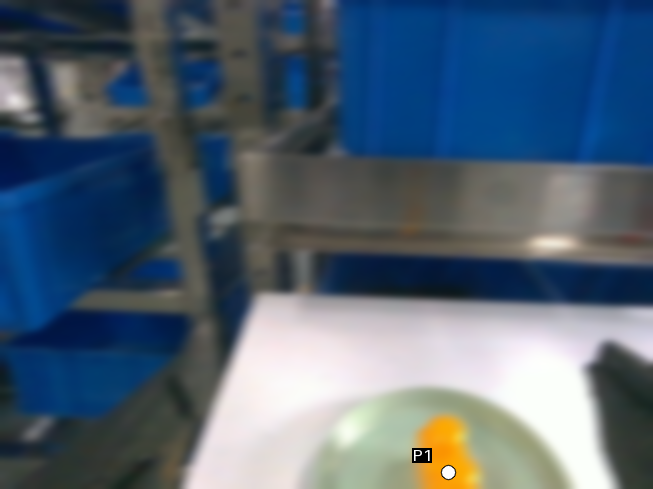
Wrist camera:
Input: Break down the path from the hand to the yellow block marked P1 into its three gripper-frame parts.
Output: 5.2 centimeters right, 19.8 centimeters down and 11.2 centimeters forward to reach the yellow block marked P1.
